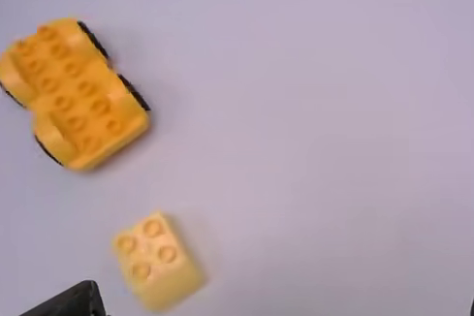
Prompt: A tray lid slides in from the camera's right side. Which is hidden last: the small yellow block at (163, 275) or the yellow car?
(A) the small yellow block (B) the yellow car
Response: (B)

Prompt: If a scanner swept across the photo starting from its left edge, which would it reach first, the yellow car or the small yellow block at (163, 275)?
(A) the yellow car (B) the small yellow block
Response: (A)

